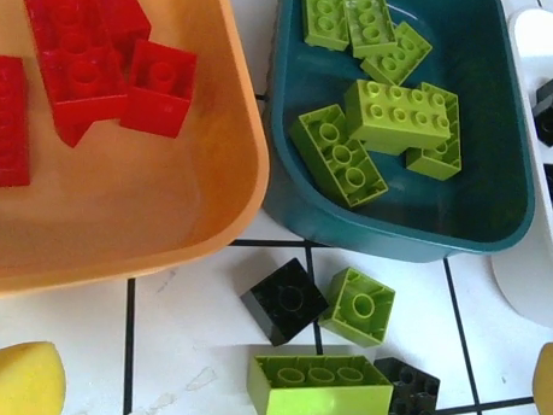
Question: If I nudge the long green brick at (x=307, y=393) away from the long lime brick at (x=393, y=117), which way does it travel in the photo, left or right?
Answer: left

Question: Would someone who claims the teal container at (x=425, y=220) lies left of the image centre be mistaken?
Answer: yes

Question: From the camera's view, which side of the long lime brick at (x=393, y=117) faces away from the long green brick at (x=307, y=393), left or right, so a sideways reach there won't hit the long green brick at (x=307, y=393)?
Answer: right

